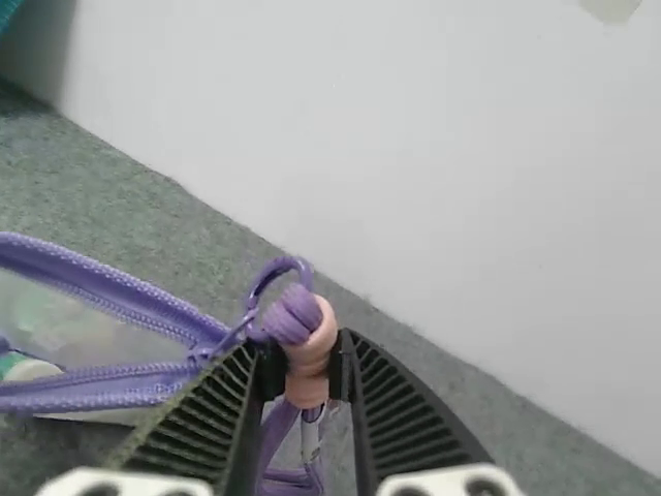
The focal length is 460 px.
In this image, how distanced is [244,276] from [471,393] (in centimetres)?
26.0

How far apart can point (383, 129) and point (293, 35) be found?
12.4 centimetres

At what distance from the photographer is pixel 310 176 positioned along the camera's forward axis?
0.501 meters

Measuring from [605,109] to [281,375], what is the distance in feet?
1.281

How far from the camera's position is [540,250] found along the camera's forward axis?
0.453m

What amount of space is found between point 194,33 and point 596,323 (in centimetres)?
50.0

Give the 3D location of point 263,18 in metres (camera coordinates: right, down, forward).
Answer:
(-0.074, -0.224, 0.453)

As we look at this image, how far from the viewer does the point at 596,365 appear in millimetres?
477

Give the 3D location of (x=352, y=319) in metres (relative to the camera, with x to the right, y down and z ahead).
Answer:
(0.013, 0.074, 0.489)

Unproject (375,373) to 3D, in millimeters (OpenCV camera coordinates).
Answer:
(8, 29, 109)

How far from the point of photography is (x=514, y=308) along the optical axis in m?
0.482

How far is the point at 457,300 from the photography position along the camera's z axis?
0.499 m

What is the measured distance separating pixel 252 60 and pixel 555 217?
333 mm

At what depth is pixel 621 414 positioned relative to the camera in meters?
0.487

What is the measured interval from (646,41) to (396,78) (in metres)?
0.201

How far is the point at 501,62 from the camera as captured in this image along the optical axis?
15.83 inches

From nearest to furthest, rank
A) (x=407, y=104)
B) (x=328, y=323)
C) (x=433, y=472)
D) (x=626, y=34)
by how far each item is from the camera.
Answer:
(x=433, y=472), (x=328, y=323), (x=626, y=34), (x=407, y=104)

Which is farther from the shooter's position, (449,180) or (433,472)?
(449,180)

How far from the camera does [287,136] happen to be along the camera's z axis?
49.2cm

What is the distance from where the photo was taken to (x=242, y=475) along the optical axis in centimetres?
8.4

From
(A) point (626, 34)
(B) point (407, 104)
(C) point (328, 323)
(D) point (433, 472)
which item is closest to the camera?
(D) point (433, 472)

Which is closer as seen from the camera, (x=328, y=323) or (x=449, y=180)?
(x=328, y=323)

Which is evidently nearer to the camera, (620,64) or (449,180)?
(620,64)
